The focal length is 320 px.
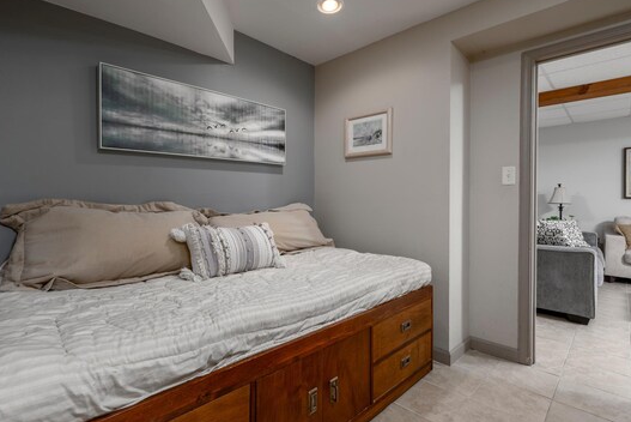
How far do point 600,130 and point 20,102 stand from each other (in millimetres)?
7172

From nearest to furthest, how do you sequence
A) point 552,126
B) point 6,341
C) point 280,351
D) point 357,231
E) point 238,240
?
point 6,341 < point 280,351 < point 238,240 < point 357,231 < point 552,126

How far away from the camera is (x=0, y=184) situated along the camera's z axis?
1489 mm

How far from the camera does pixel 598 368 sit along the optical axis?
2280 millimetres

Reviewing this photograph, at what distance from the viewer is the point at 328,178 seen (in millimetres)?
2980

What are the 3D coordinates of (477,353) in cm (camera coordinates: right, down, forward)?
(118, 104, 247)

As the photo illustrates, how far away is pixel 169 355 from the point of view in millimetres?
935

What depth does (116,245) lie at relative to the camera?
1521 millimetres

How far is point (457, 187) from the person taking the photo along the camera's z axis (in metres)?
2.36

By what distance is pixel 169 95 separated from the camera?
6.63 feet

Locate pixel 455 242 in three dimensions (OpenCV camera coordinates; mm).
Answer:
(975, 218, 2329)

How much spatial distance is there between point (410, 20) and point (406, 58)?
0.80ft

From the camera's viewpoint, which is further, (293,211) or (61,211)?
(293,211)

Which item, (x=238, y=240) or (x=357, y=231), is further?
(x=357, y=231)

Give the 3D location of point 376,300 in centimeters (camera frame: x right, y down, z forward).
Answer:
(31, 46, 171)

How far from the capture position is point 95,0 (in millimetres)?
1600

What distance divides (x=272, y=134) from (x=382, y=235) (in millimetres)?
1222

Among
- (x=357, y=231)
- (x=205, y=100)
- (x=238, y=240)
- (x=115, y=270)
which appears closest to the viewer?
(x=115, y=270)

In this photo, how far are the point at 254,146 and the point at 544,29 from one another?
6.85ft

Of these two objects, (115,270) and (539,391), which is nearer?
(115,270)

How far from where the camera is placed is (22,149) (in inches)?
60.6

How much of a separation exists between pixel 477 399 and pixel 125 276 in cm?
202

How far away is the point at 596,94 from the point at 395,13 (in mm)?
3017
